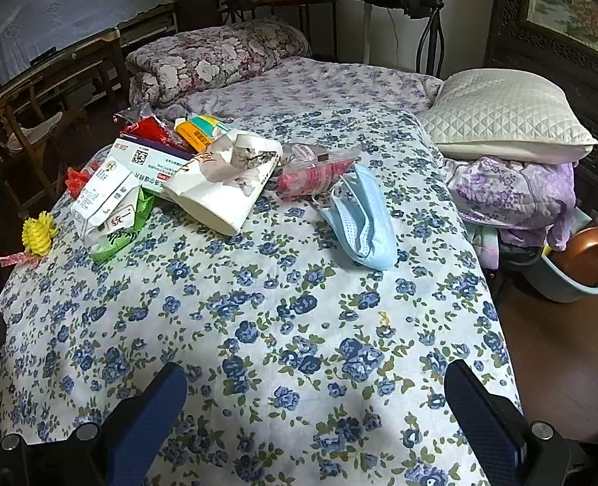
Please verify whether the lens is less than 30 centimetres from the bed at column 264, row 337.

yes

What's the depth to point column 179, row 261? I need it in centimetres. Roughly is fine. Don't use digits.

twenty-four centimetres

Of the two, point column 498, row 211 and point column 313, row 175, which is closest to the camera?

point column 313, row 175

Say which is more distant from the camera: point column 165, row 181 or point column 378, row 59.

point column 378, row 59

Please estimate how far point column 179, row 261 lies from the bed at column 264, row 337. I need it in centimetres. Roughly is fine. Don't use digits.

ten centimetres

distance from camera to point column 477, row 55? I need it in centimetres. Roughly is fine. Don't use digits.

ninety-nine centimetres

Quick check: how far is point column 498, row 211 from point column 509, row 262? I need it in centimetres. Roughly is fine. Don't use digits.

twelve centimetres

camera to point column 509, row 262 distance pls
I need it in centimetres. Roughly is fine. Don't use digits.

forty-nine centimetres

